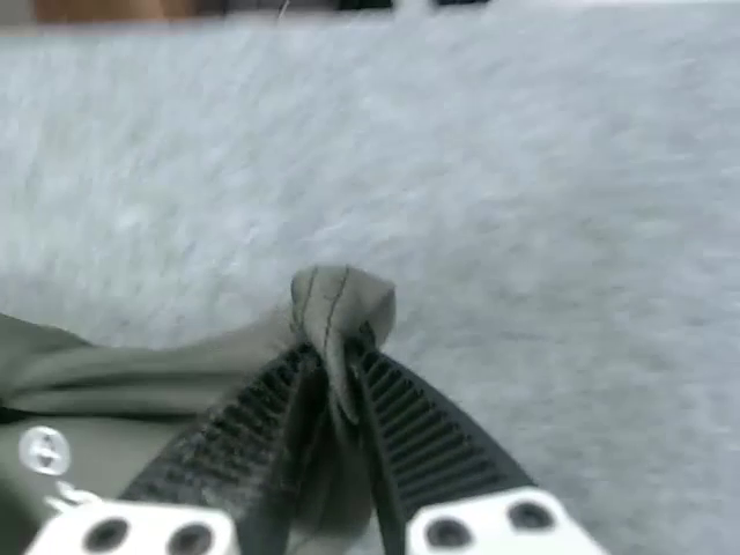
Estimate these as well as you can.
Question: Please compare the surface at (x=651, y=512) and the surface at (x=605, y=124) and say which is nearer to the camera.
Answer: surface at (x=651, y=512)

Question: is the surface at (x=466, y=269) further away than 60 cm from cam
Return a boolean.
Answer: False

Question: For this image, determine the depth of the surface at (x=376, y=232). In cm, please.
Answer: 24.9

Question: How far is the surface at (x=126, y=65) from where the picture was taken? In cm, please.
Answer: 26.9

